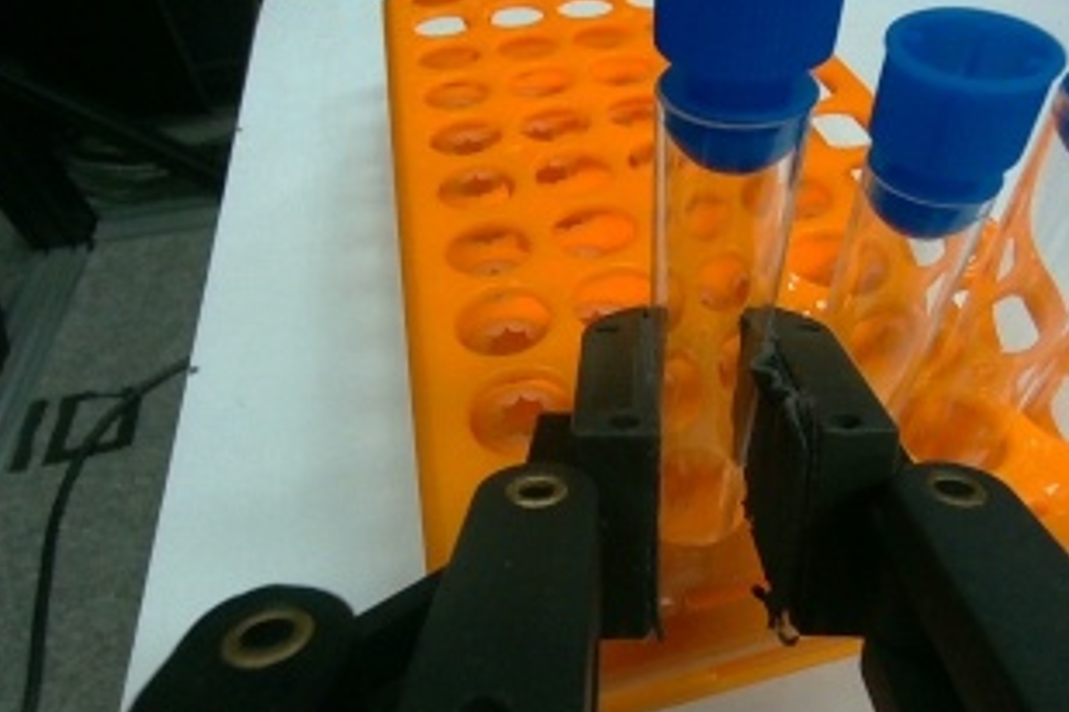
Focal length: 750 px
Query: The blue cap near (973, 63): how wide? In cm, please.
Result: 1.4 cm.
